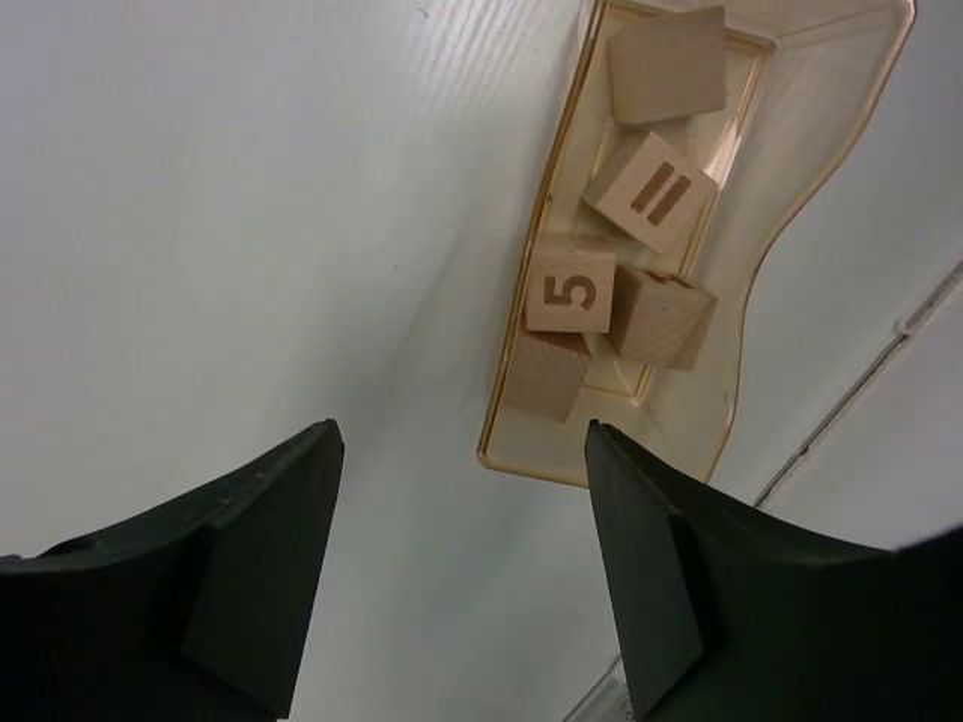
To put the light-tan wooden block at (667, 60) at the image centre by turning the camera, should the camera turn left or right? right
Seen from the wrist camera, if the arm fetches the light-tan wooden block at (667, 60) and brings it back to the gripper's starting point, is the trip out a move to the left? no
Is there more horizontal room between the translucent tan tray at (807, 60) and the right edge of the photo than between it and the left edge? no
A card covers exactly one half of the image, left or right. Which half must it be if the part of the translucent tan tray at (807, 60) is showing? left
